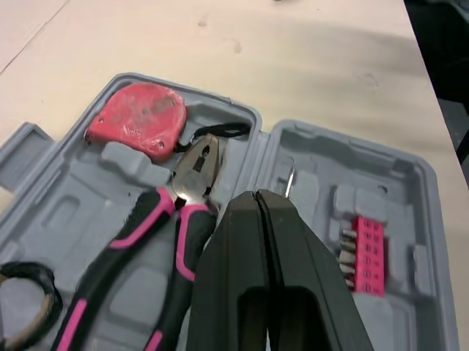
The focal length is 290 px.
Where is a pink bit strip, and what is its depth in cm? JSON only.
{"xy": [166, 205], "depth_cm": 16.9}
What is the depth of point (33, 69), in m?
0.251
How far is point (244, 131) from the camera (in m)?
0.217
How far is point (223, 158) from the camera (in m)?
0.197
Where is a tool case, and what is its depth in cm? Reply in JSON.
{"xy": [75, 188], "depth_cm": 17.8}
